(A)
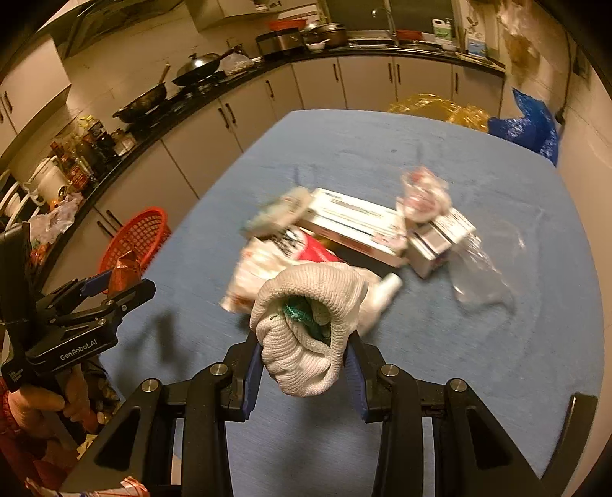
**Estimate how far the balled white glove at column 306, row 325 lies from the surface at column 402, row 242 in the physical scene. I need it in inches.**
5.0 inches.

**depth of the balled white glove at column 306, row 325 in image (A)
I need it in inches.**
3.9 inches.

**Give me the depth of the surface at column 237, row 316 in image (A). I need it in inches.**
9.4 inches.

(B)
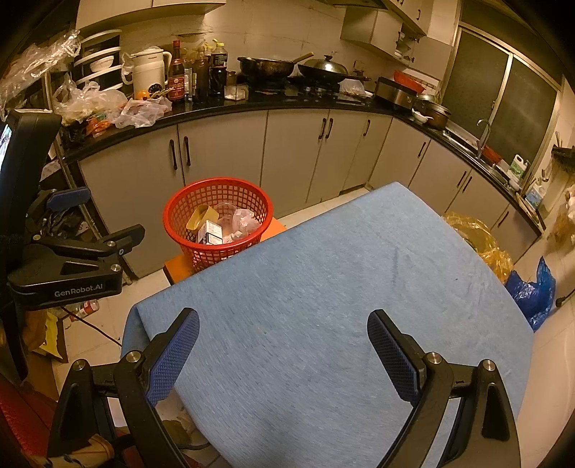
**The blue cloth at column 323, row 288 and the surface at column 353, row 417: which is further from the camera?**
The blue cloth at column 323, row 288.

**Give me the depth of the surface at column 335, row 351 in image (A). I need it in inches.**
3.8 inches.

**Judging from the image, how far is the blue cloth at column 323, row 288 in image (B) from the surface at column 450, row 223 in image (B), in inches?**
34.9 inches.

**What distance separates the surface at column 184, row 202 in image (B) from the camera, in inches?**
16.6 inches.

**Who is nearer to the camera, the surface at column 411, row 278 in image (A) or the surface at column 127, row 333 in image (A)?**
The surface at column 411, row 278 in image (A).

